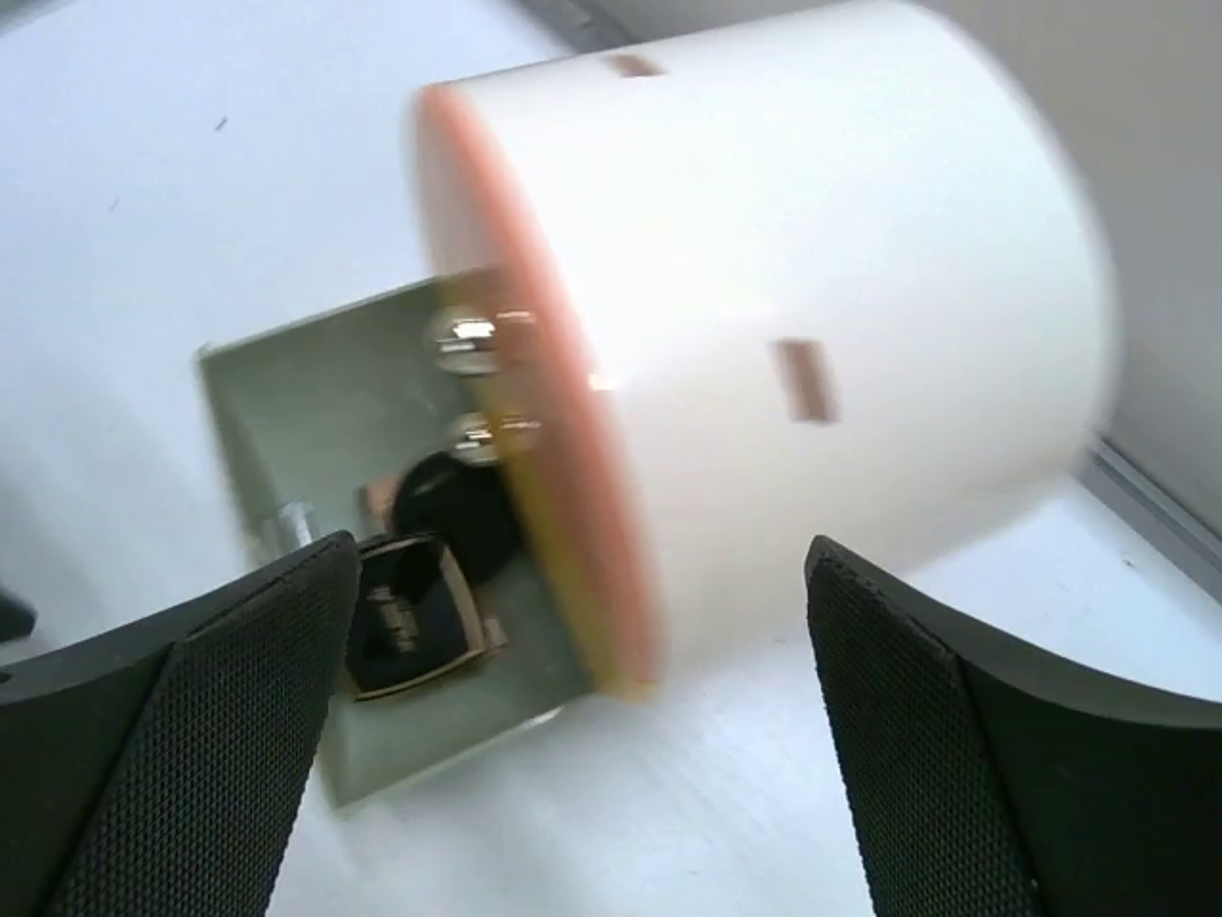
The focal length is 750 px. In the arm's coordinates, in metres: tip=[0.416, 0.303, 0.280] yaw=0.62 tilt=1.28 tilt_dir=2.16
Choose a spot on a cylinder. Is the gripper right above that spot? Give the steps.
Cylinder: pixel (783, 262)
Where the gripper would land: (555, 675)
Gap right in the image ≈ 0.053 m
Gap up in the image ≈ 0.085 m
Image right, in the arm's axes = (cos(yaw), sin(yaw)) = (cos(0.62), sin(0.62)) = (0.814, 0.581)
Image up, in the arm's axes = (-sin(yaw), cos(yaw)) = (-0.581, 0.814)
Move = gap right × image right + gap up × image up = 0.053 × (0.814, 0.581) + 0.085 × (-0.581, 0.814) = (-0.006, 0.100) m
Target = tip + move = (0.416, 0.303) + (-0.006, 0.100) = (0.410, 0.403) m
Distance to move = √((-0.006)² + 0.100²) = 0.100 m
Lined up (within 0.02 m)? 0.100 ≥ 0.02, so no
